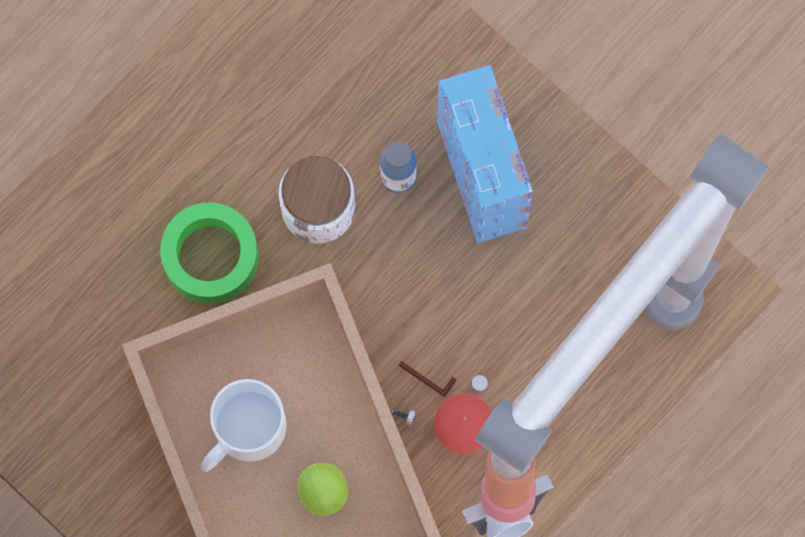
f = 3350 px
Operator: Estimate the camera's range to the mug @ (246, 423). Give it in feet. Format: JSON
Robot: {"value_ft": 12.9}
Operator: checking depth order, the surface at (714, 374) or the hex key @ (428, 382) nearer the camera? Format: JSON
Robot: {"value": "hex key @ (428, 382)"}
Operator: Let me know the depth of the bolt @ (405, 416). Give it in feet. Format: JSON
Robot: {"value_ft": 12.9}
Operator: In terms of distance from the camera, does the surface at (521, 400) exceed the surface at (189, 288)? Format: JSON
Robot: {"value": false}
